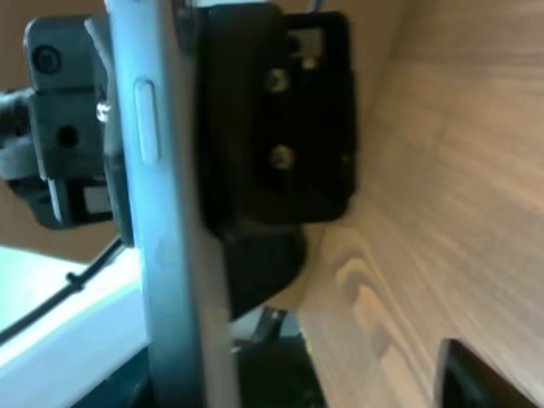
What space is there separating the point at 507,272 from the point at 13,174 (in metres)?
0.412

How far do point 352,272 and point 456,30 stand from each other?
38.7 centimetres

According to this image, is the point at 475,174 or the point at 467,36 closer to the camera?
the point at 475,174

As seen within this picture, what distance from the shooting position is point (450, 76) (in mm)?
632

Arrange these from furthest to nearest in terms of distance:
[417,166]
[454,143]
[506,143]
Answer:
1. [417,166]
2. [454,143]
3. [506,143]

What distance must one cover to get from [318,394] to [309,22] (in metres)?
1.074

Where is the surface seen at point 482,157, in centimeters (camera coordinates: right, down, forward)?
(23.0, -5.1, 53.1)

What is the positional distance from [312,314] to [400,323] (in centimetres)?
30.9

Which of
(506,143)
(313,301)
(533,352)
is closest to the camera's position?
(533,352)

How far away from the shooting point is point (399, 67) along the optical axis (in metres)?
0.791

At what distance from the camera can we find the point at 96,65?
0.473 ft

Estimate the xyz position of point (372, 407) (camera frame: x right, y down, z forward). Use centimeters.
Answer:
(12.8, 25.6, 64.1)

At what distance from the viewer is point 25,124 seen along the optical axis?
218 mm

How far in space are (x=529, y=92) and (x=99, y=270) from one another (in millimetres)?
431

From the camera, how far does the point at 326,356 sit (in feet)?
2.669

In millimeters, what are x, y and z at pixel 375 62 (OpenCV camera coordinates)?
(182, -246, 854)

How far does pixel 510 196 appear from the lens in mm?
477

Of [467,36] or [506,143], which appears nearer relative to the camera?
[506,143]

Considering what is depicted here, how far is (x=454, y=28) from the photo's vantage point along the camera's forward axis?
65.0cm

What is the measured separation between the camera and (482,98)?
555 mm

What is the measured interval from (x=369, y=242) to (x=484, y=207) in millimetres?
258

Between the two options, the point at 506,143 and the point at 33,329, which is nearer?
the point at 33,329

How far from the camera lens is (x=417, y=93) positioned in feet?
2.338
